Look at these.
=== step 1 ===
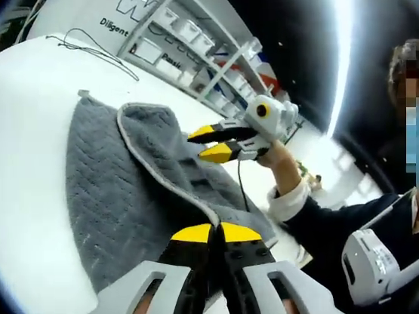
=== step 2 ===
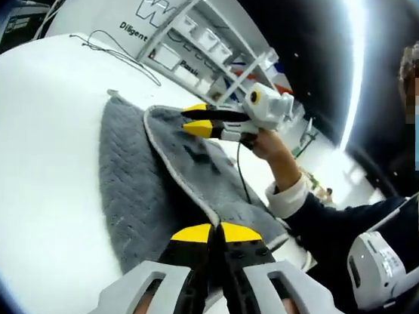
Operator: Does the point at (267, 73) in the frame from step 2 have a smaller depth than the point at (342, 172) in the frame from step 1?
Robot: Yes
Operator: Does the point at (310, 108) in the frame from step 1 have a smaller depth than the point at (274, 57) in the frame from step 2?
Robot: No
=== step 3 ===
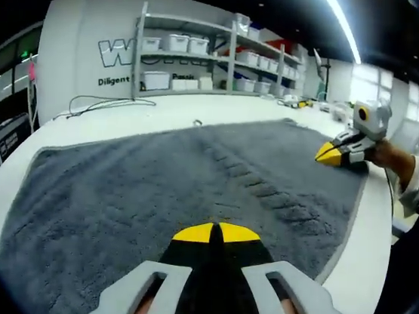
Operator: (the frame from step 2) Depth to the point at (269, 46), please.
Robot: Around 2.87 m
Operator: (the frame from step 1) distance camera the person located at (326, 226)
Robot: Around 0.30 m
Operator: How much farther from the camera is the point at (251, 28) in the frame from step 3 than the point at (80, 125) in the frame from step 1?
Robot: 2.09 m
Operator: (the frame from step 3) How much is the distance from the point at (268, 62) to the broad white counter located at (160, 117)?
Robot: Around 3.33 m
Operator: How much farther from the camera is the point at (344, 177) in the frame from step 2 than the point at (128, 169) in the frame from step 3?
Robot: 4.04 m
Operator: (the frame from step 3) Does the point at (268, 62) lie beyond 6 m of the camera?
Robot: No
